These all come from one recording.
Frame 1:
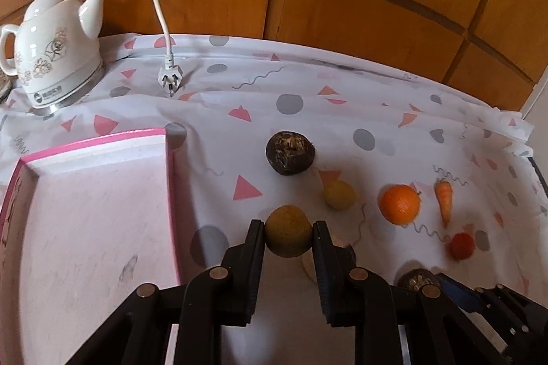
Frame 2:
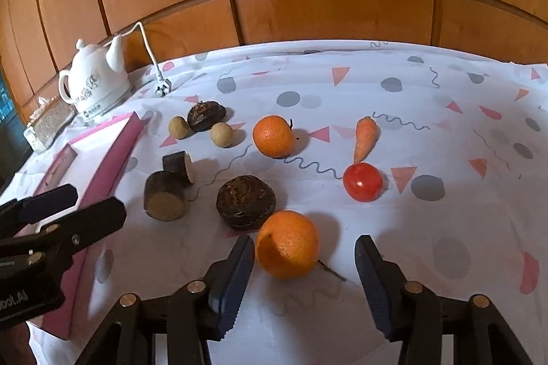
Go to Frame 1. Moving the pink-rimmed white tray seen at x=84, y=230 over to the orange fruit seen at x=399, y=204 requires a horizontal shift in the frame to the right.
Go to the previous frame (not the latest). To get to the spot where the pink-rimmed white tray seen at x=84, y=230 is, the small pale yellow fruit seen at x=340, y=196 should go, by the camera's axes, 8 in left, 1 in down and 2 in back.
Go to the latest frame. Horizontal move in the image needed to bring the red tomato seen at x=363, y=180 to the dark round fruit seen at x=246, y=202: left.
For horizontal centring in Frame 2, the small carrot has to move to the left.
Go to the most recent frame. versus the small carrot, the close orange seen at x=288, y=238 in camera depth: closer
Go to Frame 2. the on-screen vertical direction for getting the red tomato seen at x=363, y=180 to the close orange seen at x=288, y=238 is down
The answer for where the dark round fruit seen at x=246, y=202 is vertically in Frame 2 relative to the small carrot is down.
